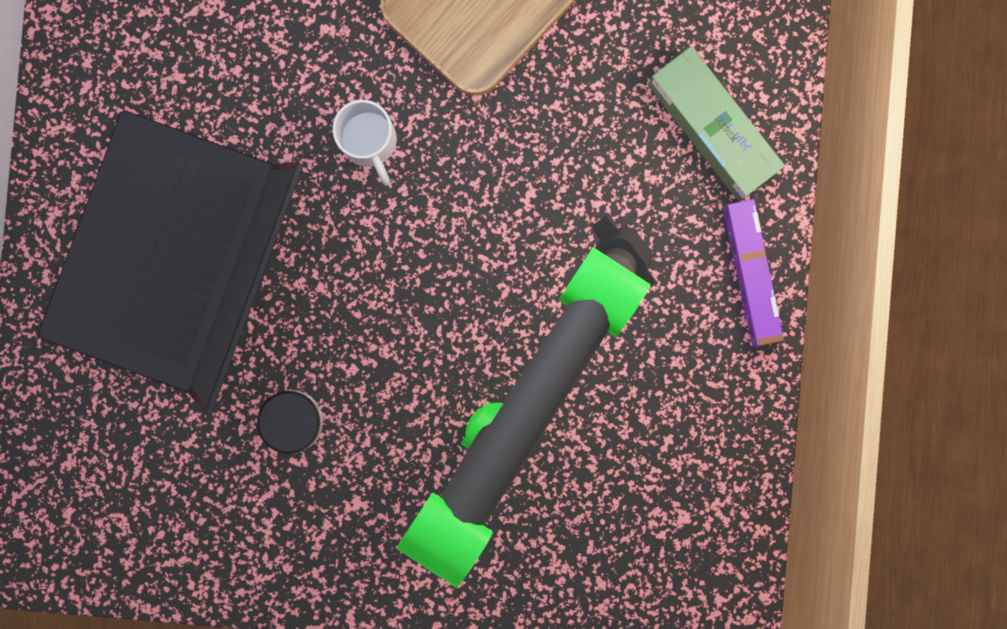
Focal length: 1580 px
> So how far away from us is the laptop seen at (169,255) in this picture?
2.1 m, roughly.
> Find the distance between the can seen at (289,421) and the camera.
Roughly 2.1 m from the viewpoint.
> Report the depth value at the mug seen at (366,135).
About 2.1 m.
